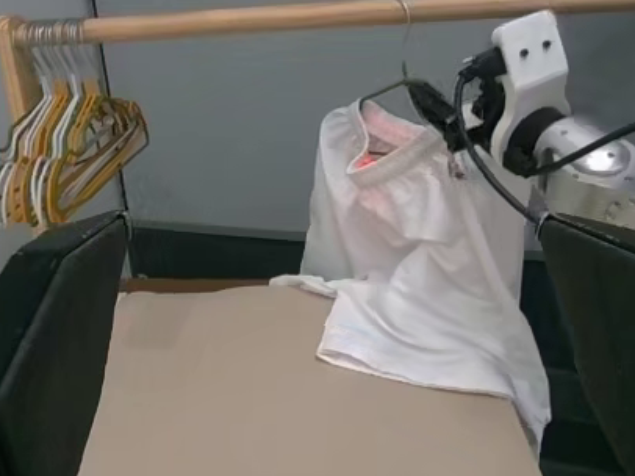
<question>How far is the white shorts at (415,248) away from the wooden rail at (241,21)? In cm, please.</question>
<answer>30.3 cm.</answer>
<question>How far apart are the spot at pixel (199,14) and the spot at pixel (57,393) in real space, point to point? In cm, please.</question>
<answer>62.6 cm.</answer>
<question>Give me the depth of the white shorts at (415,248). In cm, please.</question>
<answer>66.1 cm.</answer>
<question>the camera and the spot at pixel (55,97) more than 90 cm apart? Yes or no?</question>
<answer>No.</answer>
